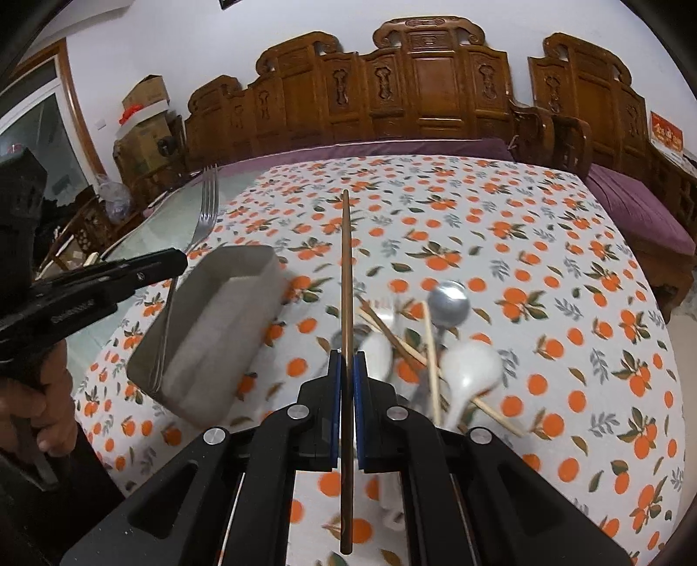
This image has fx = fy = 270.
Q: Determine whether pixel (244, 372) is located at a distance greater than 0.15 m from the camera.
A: yes
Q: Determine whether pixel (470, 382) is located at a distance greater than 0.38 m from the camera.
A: no
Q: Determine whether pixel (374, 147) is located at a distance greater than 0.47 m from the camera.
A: yes
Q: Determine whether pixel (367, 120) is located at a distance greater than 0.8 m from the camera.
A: yes
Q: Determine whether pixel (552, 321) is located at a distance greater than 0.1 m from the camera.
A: yes
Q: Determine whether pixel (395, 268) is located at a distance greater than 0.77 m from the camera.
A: no
